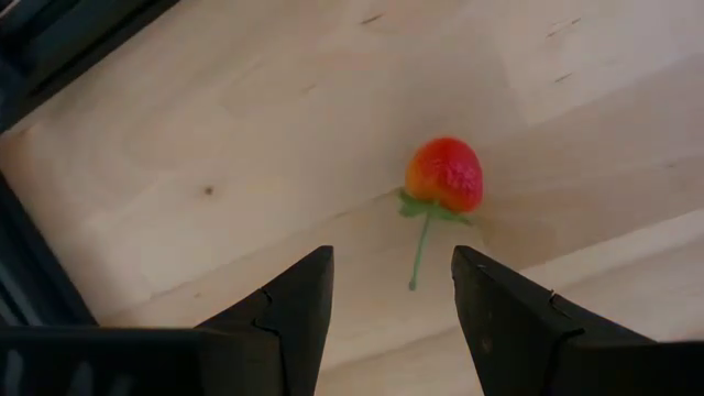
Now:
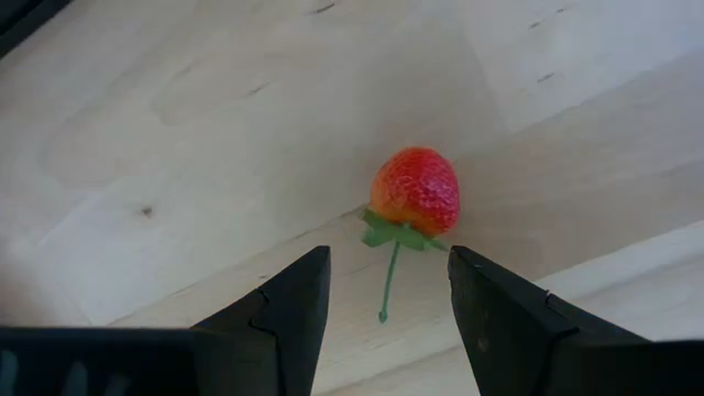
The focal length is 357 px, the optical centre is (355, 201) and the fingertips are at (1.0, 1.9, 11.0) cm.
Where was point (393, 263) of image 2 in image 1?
[423, 237]
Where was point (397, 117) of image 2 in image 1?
[430, 110]
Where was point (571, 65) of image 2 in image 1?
[584, 67]
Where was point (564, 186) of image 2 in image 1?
[576, 174]
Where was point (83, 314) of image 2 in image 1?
[143, 283]
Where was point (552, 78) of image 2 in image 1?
[568, 79]
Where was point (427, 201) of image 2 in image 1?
[455, 182]
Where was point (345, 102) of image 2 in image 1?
[385, 98]
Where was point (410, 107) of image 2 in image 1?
[442, 102]
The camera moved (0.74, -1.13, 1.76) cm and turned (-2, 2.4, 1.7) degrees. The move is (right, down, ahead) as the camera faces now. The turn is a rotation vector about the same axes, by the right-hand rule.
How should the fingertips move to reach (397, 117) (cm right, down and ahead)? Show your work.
In image 1: (430, 110)
Lens distortion: small
With the camera's turn undone = (430, 110) rotated by (2, -2.4, -1.7) degrees = (412, 95)
Shift in y = 95 - 117 = -22 px
Pixels from centre = 95 - 201 = -106 px
Depth = (focal length × move down - pixels from centre × move ahead) / shift = (357 × (-1.13) - (-106) × 1.76) / (-22) = (-403.41 - (-186.56)) / (-22) = -216.85 / (-22) = 9.9 cm
Right of the camera = (x - centre x) × depth / focal length = (397 - 355) × 9.9 / 357 = 1.2 cm
Down from the camera = (y - centre y) × depth / focal length = (117 - 201) × 9.9 / 357 = -2.3 cm
From the fingertips = (right, down, depth) - fingertips = (1.2, -2.3, 9.9) - (1.0, 1.9, 11.0) = (0.2, -4.2, -1.1) cm
Between the fingers? no
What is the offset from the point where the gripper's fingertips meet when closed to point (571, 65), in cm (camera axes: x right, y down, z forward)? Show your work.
In image 1: (584, 67)
Lens distortion: small
With the camera's turn undone = (584, 67) rotated by (2, -2.4, -1.7) degrees = (562, 50)
Shift in y = 50 - 65 = -15 px
Pixels from centre = 50 - 201 = -151 px
Depth = (focal length × move down - pixels from centre × move ahead) / shift = (357 × (-1.13) - (-151) × 1.76) / (-15) = (-403.41 - (-265.76)) / (-15) = -137.65 / (-15) = 9.2 cm
Right of the camera = (x - centre x) × depth / focal length = (571 - 355) × 9.2 / 357 = 5.6 cm
Down from the camera = (y - centre y) × depth / focal length = (65 - 201) × 9.2 / 357 = -3.5 cm
From the fingertips = (right, down, depth) - fingertips = (5.6, -3.5, 9.2) - (1.0, 1.9, 11.0) = (4.6, -5.4, -1.8) cm
Between the fingers? no
